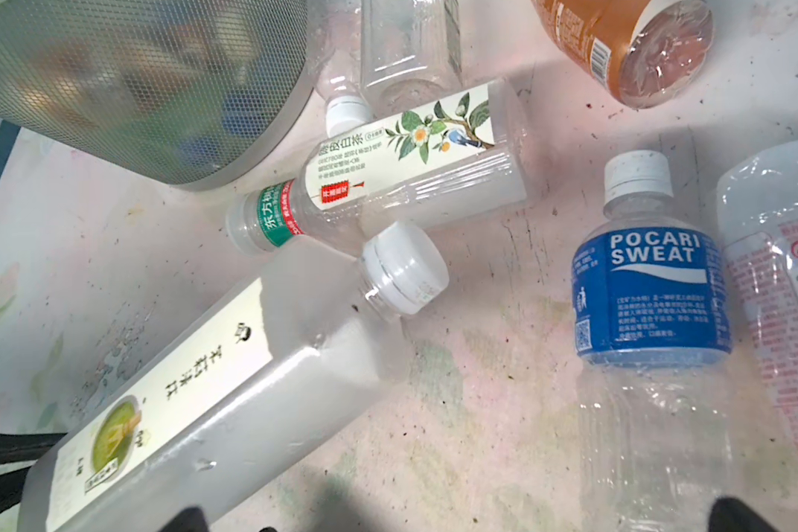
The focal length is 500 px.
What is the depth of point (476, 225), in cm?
31.5
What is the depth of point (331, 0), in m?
0.405
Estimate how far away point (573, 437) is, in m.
0.255
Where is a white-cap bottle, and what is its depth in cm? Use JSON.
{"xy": [294, 353], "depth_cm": 15.4}
